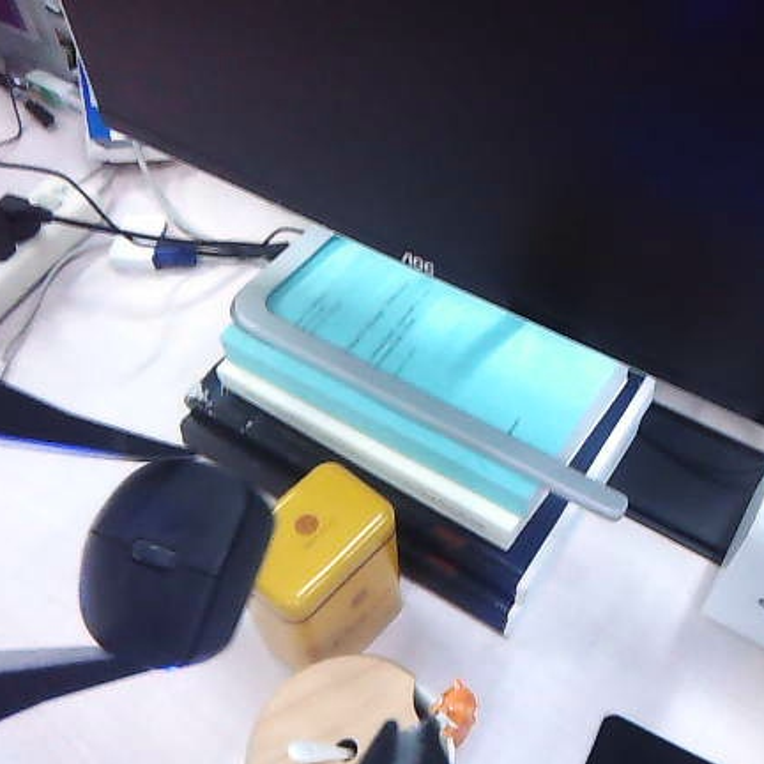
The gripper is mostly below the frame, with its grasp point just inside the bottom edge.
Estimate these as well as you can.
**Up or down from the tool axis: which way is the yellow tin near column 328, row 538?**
Down

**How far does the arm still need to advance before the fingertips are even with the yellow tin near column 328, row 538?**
10.9 in

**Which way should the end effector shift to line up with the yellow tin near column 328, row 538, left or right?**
Left

